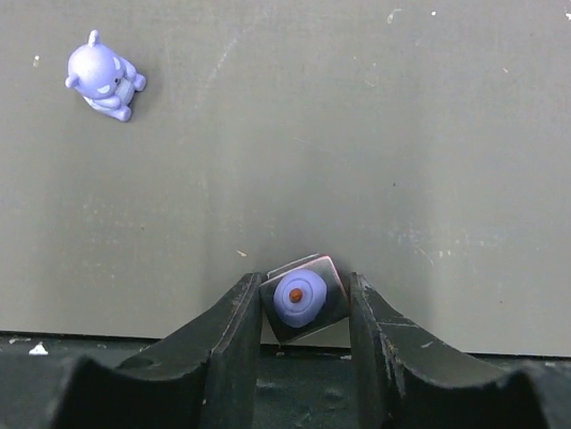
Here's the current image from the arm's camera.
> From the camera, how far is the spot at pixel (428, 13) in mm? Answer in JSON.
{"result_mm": 163}
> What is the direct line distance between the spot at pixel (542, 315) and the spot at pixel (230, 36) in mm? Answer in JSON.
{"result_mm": 159}
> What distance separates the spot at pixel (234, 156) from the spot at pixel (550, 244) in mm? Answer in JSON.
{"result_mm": 124}
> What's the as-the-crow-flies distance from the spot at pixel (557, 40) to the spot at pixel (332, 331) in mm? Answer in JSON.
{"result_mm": 144}
